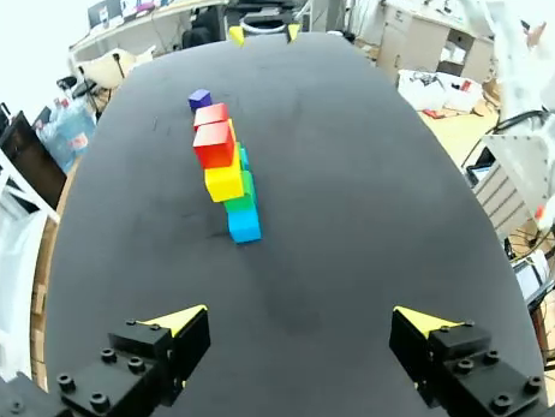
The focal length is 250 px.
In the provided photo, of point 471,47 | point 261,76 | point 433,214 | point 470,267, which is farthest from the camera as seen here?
point 471,47

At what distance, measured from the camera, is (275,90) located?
18.36 inches

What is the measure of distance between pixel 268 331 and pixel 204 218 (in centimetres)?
15.7

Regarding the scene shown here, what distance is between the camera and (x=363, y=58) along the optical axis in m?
0.564

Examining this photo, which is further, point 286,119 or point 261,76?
point 261,76

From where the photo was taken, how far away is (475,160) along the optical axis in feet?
4.600

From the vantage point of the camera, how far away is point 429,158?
13.99 inches

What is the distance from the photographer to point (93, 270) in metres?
0.272

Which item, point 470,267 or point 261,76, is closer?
point 470,267

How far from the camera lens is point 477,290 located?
0.231m

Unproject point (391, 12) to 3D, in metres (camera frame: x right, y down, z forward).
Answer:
(0.876, -1.627, 1.452)

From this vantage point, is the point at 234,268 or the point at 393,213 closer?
the point at 234,268

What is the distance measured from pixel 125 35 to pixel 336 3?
7.667ft

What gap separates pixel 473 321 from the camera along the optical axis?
0.210 metres

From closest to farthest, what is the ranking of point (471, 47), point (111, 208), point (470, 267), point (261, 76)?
point (470, 267) → point (111, 208) → point (261, 76) → point (471, 47)

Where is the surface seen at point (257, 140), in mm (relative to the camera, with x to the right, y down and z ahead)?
(-32, -106, 383)

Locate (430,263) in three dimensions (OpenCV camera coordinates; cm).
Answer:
(18.3, 6.6, 25.8)

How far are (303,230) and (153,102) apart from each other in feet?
1.469

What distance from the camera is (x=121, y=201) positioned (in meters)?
0.333

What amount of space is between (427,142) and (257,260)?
34.6cm

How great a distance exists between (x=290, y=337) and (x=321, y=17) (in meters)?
3.087

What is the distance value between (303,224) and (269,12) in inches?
16.00

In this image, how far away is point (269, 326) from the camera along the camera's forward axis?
235 millimetres
